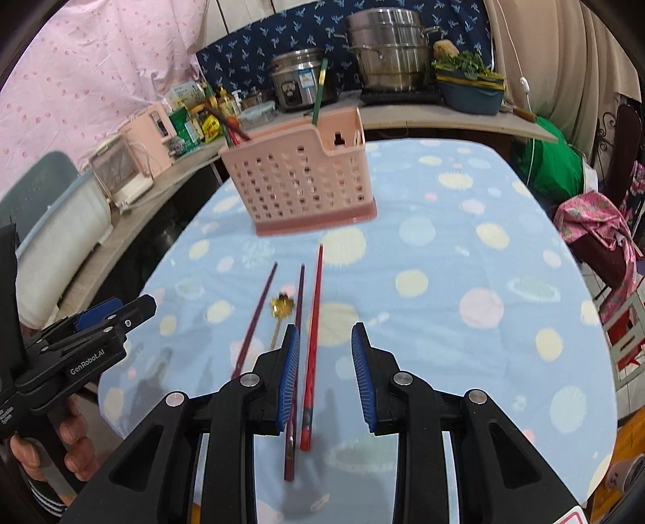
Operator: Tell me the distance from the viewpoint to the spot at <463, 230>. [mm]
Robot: 282
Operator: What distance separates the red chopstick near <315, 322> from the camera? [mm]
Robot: 251
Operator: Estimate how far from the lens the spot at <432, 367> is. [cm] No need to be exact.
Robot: 19
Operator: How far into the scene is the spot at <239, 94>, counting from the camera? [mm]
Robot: 1000
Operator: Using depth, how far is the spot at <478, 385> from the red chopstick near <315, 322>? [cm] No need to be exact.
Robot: 17
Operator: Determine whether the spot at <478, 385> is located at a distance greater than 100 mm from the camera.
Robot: Yes.
